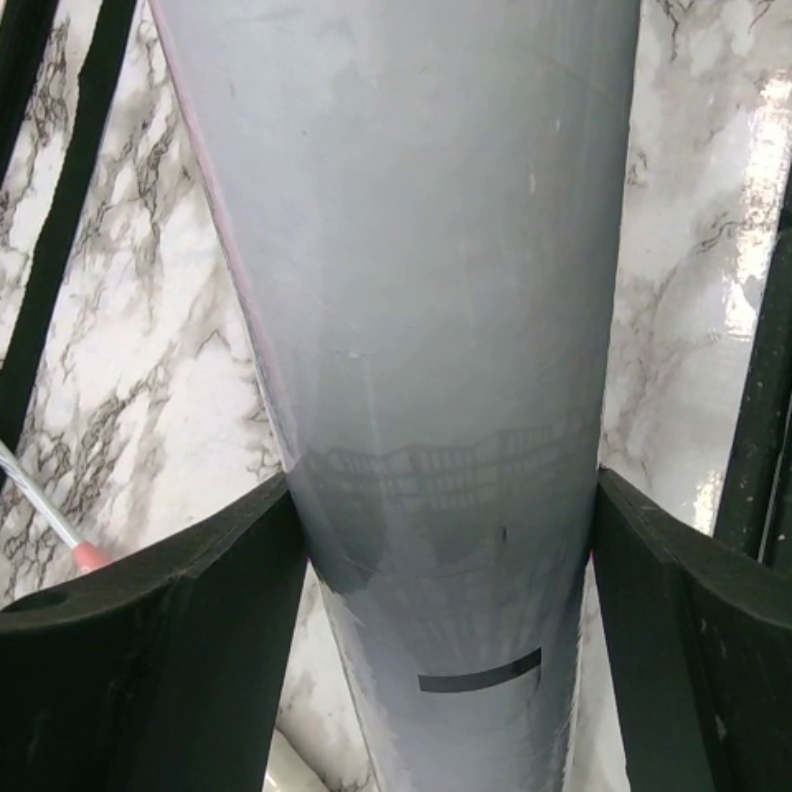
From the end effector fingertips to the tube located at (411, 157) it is 3.5 inches.
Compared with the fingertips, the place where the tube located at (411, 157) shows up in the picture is higher.
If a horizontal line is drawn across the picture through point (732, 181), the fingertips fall below it.
